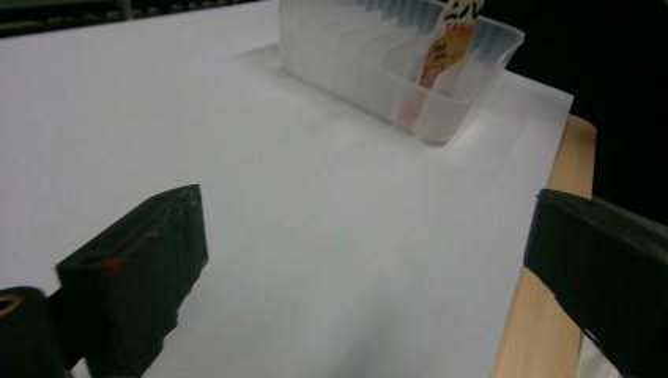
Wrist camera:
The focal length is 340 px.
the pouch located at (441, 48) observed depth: 12.5 in
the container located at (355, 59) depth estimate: 12.6 in
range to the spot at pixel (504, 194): 11.5 in
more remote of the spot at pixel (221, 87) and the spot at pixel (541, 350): the spot at pixel (221, 87)
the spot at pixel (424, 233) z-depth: 9.4 in
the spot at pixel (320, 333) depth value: 6.9 in
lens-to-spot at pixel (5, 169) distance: 8.5 in
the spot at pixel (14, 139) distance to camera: 9.3 in
